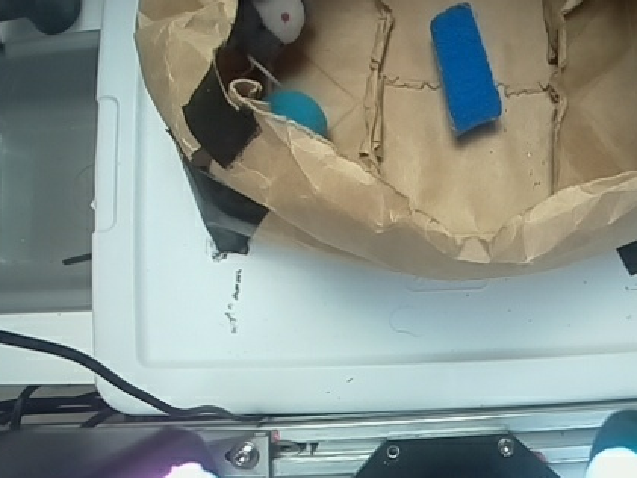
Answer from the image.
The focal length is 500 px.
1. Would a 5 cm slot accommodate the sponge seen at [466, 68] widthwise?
Yes
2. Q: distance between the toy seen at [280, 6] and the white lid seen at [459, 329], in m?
Roughly 0.197 m in a straight line.
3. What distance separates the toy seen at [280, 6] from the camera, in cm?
The camera is 25.2 cm from the toy seen at [280, 6].
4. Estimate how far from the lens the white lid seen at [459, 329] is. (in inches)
Its depth is about 11.2 in.
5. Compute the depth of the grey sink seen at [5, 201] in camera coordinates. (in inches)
That's 14.4 in.
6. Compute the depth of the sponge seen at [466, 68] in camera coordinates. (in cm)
It's roughly 27.7 cm from the lens.
